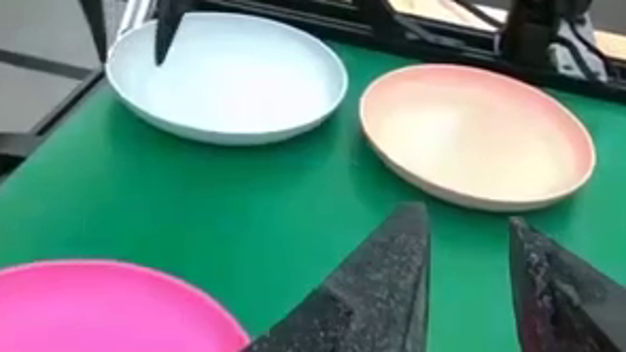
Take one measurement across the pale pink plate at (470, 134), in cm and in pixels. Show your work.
Real span: about 18.6 cm
Opposite edges: (361, 106), (590, 171)
Apparent span = sqrt((590 - 361)^2 + (171 - 106)^2) = 238 px
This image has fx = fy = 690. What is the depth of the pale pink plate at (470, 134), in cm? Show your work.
Depth = focal length * real span / apparent span = 690 * 18.6 / 238 = 53.9 cm
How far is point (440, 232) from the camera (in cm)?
46.8
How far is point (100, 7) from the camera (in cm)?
45.0
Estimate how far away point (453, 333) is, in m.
0.396
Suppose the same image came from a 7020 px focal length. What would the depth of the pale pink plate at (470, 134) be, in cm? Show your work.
Depth = focal length * real span / apparent span = 7020 * 18.6 / 238 = 548.6 cm
